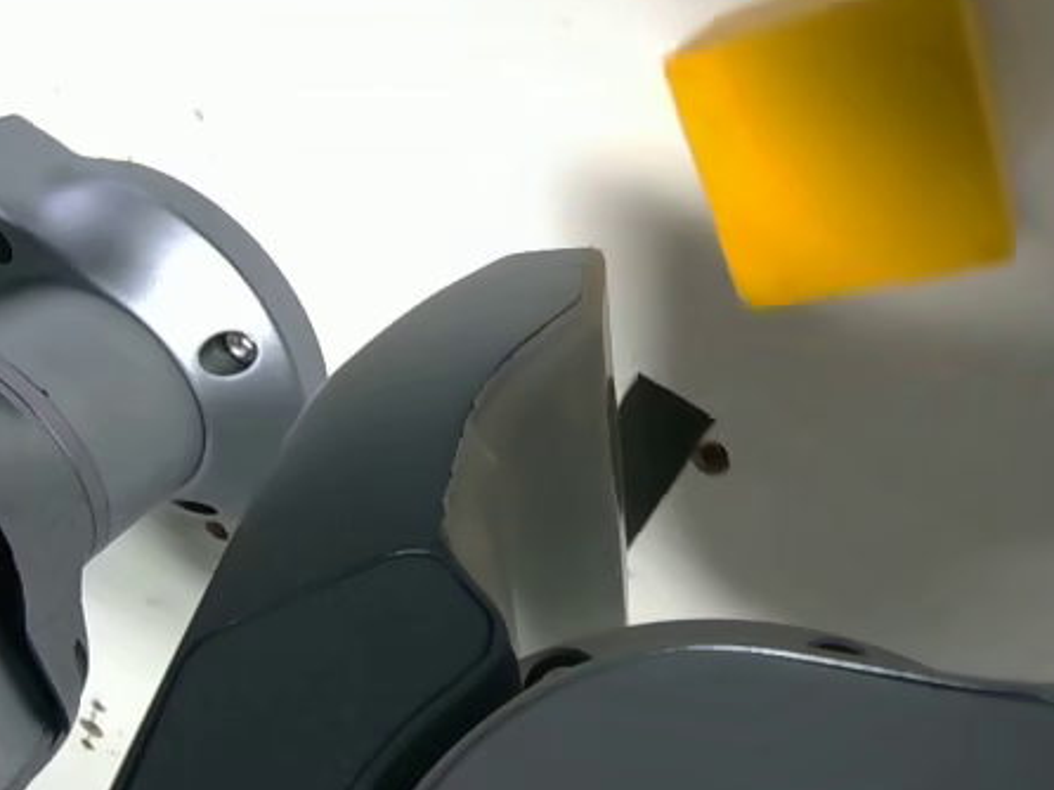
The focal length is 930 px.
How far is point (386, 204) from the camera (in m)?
0.208
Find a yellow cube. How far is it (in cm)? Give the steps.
Position in the image: (833, 105)
Edge pixels: (698, 171), (992, 98)
Size in the image = √((992 − 698)² + (171 − 98)²) = 303 px
Physical size ≈ 4.0 cm
Depth = focal length × physical size ÷ size in the image = 930 × 4.0 ÷ 303 = 12.3 cm
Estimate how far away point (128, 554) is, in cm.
31.5
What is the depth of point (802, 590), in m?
0.218
